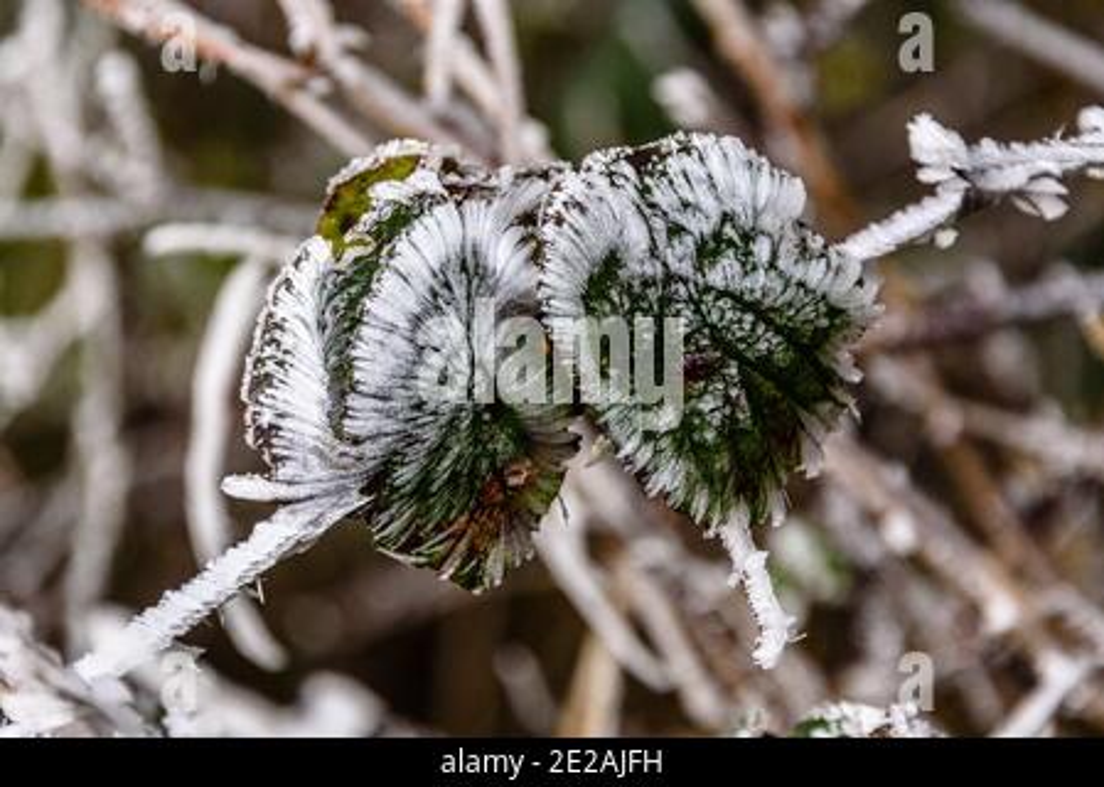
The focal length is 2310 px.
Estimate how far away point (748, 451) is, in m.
0.206
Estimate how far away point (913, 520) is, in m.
0.346
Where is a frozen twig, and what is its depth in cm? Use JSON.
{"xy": [215, 441], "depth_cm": 32.5}
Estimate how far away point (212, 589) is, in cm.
20.3
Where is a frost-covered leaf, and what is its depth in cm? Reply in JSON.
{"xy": [458, 429], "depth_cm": 20.2}
